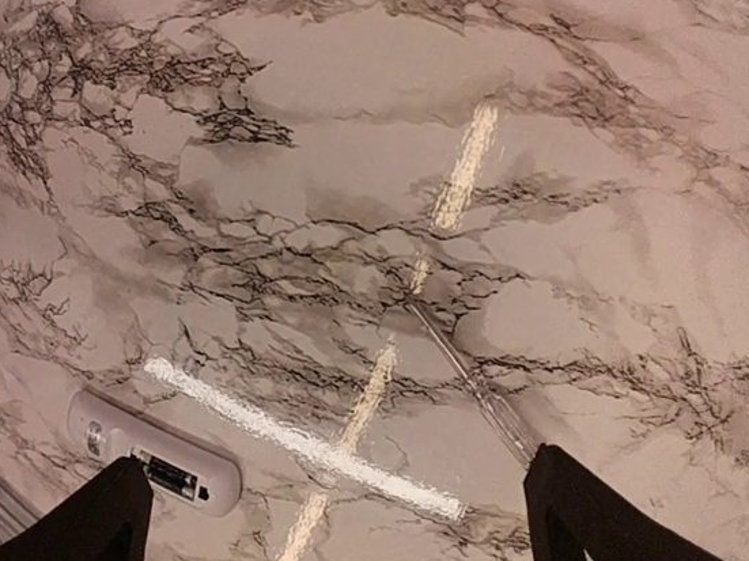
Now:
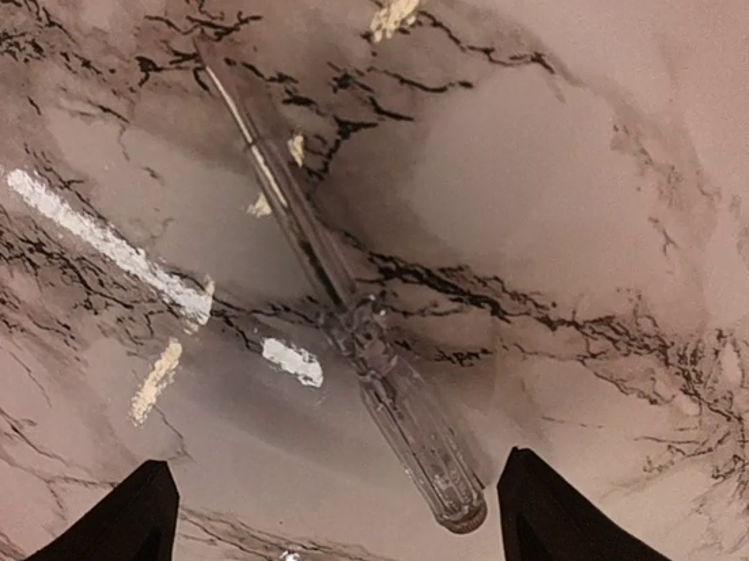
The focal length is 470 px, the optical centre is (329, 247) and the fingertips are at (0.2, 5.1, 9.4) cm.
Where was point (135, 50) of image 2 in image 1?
[379, 299]
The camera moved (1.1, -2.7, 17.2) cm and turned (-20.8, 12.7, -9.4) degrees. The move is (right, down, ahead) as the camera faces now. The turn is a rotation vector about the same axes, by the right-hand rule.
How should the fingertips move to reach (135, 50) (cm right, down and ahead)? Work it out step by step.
Match in image 1: (379, 299)
Lens distortion: too large to triangulate
Depth by eye ~ 8.2 cm
Right of the camera ~ -3.8 cm
Down from the camera ~ -3.9 cm
From the fingertips = (right, down, depth) - fingertips = (-3.8, -3.9, 8.2) - (0.2, 5.1, 9.4) = (-4.0, -9.0, -1.2) cm
Would closing now pinch that exact spot? no
